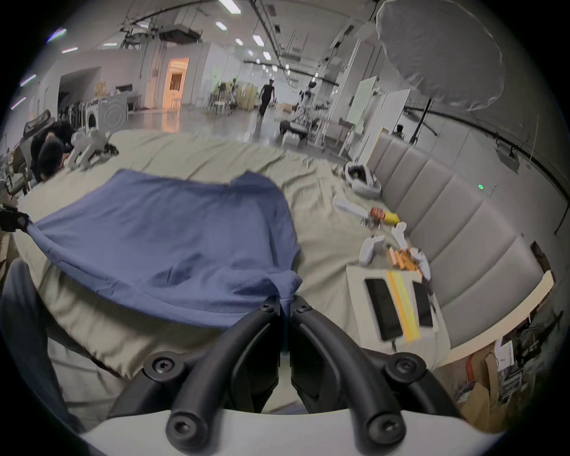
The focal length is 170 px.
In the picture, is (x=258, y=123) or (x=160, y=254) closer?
(x=160, y=254)

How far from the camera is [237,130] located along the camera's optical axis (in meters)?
3.324

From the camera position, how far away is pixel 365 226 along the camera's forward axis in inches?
22.10

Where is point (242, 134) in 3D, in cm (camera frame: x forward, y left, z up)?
(312.8, 88.8, 196.2)

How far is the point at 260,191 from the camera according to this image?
0.502m

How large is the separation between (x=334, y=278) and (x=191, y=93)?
759.0 centimetres

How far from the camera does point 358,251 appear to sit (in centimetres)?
45.1

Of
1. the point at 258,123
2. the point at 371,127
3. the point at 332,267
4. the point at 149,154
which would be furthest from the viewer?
the point at 258,123

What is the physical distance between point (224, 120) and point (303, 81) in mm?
3604

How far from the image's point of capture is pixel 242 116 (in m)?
4.752

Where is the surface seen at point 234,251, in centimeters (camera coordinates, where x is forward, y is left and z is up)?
(33.4, 10.2, -4.7)

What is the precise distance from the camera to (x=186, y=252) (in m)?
0.295

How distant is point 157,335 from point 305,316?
10.09 inches

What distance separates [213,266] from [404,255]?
0.572 m

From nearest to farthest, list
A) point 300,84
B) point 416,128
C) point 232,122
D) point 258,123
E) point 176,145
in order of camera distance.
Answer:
point 176,145, point 416,128, point 232,122, point 258,123, point 300,84

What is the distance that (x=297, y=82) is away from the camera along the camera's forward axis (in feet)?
15.790

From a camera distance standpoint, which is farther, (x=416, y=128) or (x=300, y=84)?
(x=300, y=84)

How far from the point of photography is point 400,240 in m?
0.538

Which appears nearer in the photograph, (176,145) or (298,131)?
(176,145)

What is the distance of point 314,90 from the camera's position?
3071 mm

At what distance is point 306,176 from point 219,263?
0.577m

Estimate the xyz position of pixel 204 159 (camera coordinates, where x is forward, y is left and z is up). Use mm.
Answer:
(616, 338, 289)

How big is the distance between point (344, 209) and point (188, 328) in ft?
1.948
